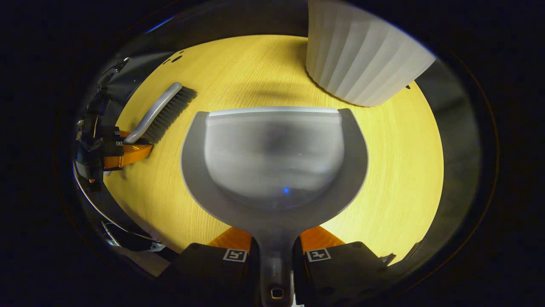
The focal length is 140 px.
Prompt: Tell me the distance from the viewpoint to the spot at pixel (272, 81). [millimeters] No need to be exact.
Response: 212

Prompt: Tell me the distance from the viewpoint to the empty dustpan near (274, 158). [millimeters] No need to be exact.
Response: 162

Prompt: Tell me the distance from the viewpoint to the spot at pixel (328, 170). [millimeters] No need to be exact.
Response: 154

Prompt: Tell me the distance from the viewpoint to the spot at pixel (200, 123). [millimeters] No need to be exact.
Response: 158

